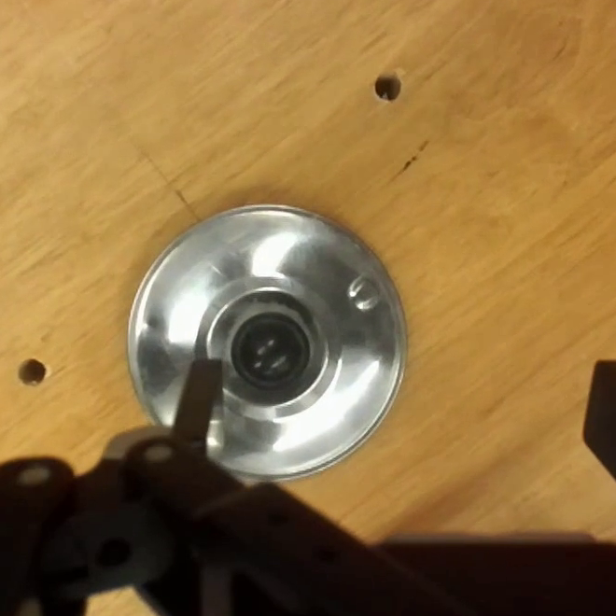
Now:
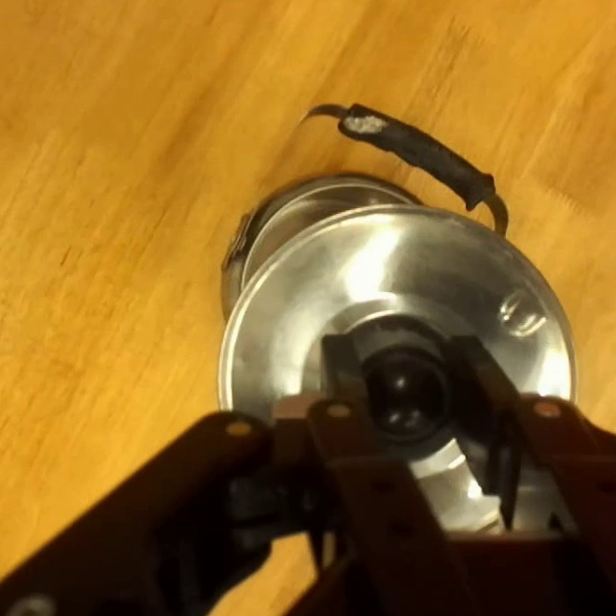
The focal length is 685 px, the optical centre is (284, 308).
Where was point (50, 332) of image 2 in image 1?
out of view
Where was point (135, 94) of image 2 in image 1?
[349, 472]
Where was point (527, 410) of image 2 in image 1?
on the gripper
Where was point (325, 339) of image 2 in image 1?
moved
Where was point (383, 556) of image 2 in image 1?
on the gripper
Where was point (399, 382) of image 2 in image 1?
moved
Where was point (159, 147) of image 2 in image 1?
hidden
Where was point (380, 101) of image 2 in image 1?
out of view
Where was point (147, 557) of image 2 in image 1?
on the gripper
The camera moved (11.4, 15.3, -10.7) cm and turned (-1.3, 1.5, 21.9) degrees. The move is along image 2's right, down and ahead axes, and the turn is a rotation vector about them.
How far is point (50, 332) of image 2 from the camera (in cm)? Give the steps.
Same point in image 1: out of view, so can't triangulate
Depth: about 36.3 cm
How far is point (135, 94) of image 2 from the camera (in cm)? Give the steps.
Same point in image 1: (349, 472)
Lens distortion: small
Without the rotation = (349, 472) rotated by (1.3, -1.5, -21.9) degrees = (384, 423)
Shift in y = 423 - 94 = 329 px
Pixels from centre = 423 - 308 = 115 px
Depth = (focal length * move down - pixels from centre * move ahead) / shift = (685 * 15.3 - 115 * (-10.7)) / 329 = (10480.5 - (-1230.5)) / 329 = 11711 / 329 = 35.6 cm
